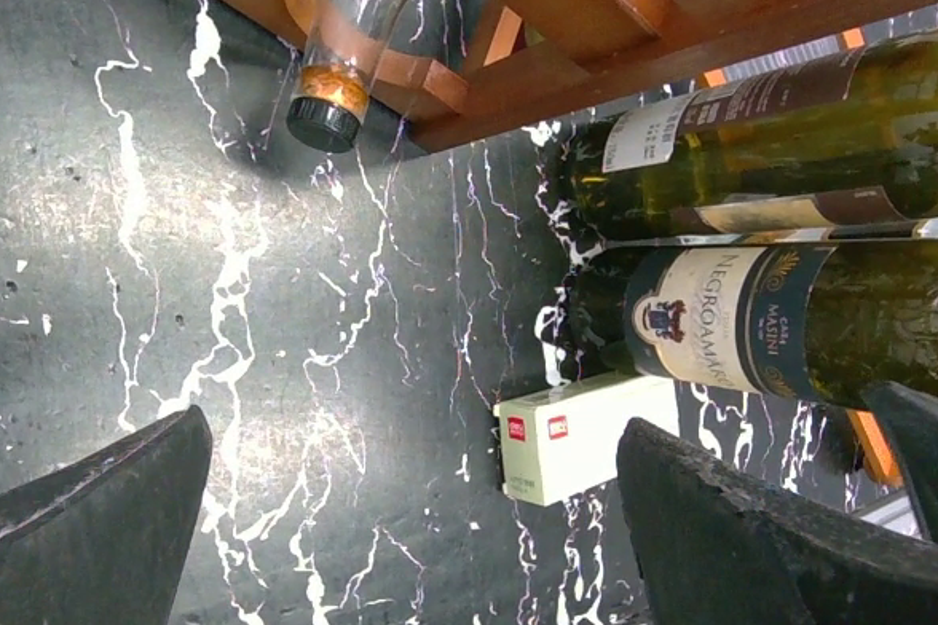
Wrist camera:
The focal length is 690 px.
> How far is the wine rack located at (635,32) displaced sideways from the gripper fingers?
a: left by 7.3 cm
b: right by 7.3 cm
b
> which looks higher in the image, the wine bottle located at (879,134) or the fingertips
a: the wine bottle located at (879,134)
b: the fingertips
a
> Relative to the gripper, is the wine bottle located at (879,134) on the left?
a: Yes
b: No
b
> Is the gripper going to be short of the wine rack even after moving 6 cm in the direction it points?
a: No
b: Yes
b
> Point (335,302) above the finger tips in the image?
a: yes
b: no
a
